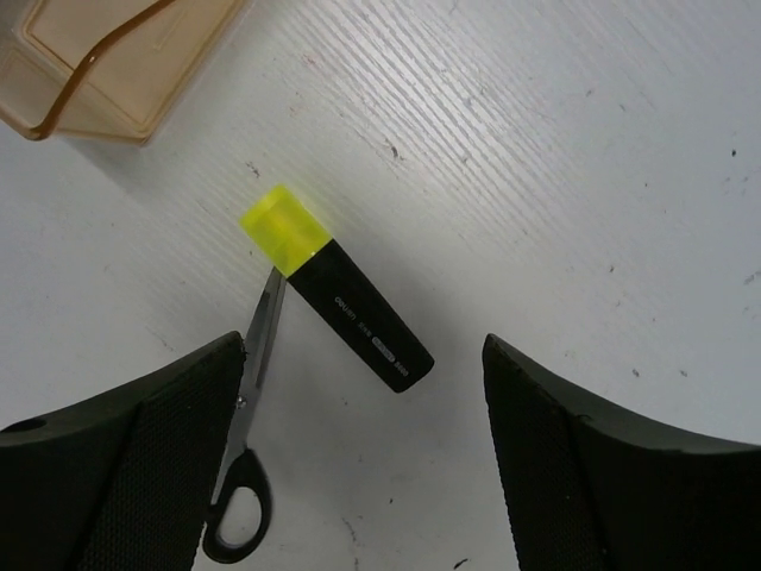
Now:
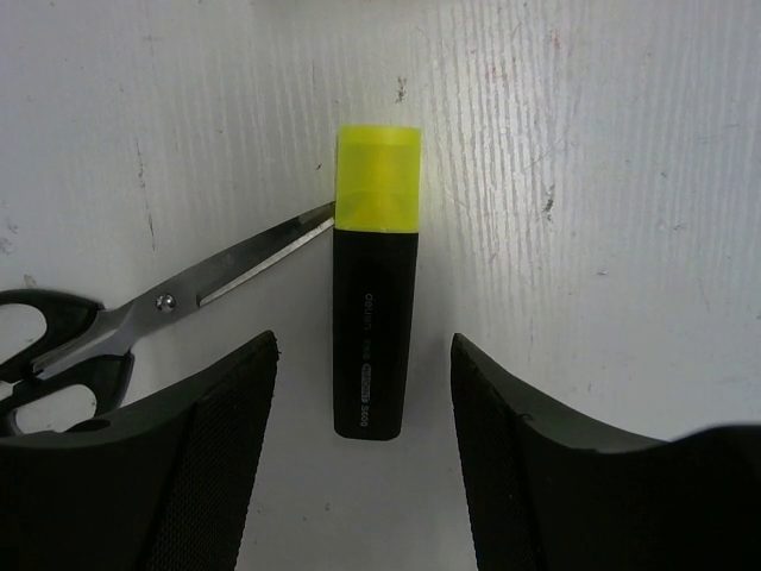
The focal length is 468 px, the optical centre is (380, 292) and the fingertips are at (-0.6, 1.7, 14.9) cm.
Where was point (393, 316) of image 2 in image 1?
[363, 298]
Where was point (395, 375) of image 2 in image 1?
[397, 330]
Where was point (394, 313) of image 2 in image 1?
[362, 296]
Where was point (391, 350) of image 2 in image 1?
[381, 318]
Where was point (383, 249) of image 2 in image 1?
[321, 265]
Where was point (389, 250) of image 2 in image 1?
[325, 263]
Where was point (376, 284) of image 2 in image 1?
[335, 289]
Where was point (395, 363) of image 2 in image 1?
[390, 323]
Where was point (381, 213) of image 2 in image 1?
[301, 246]
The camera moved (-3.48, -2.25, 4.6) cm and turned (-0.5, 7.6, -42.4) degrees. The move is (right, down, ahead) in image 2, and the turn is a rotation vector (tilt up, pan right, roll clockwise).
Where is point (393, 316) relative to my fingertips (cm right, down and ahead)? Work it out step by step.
Same point in image 1: (363, 298)
Lens distortion: small
Without the rotation = (363, 298) rotated by (0.5, -7.6, 42.4) degrees = (308, 259)
Shift in x = 308 − 393 = -85 px
Pixels from centre = 308 − 380 = -72 px
Depth = (focal length × move right − pixels from centre × move ahead) ÷ shift = (468 × (-3.48) − (-72) × 4.6) ÷ (-85) = (-1628.64 − (-331.2)) ÷ (-85) = -1297.44 ÷ (-85) = 15.3 cm
Right of the camera = (x − centre x) × depth ÷ focal length = (393 − 380) × 15.3 ÷ 468 = 0.4 cm
Down from the camera = (y − centre y) × depth ÷ focal length = (316 − 292) × 15.3 ÷ 468 = 0.8 cm
From the fingertips = (right, down, depth) − fingertips = (0.4, 0.8, 15.3) − (-0.6, 1.7, 14.9) = (1.0, -0.9, 0.4) cm
Between the fingers? maybe
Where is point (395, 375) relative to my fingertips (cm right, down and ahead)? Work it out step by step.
Same point in image 1: (397, 330)
Lens distortion: small
Without the rotation = (397, 330) rotated by (0.5, -7.6, 42.4) degrees = (311, 306)
Shift in x = 311 − 395 = -84 px
Pixels from centre = 311 − 380 = -69 px
Depth = (focal length × move right − pixels from centre × move ahead) ÷ shift = (468 × (-3.48) − (-69) × 4.6) ÷ (-84) = (-1628.64 − (-317.4)) ÷ (-84) = -1311.24 ÷ (-84) = 15.6 cm
Right of the camera = (x − centre x) × depth ÷ focal length = (395 − 380) × 15.6 ÷ 468 = 0.5 cm
Down from the camera = (y − centre y) × depth ÷ focal length = (375 − 292) × 15.6 ÷ 468 = 2.8 cm
From the fingertips = (right, down, depth) − fingertips = (0.5, 2.8, 15.6) − (-0.6, 1.7, 14.9) = (1.1, 1.1, 0.7) cm
Between the fingers? maybe
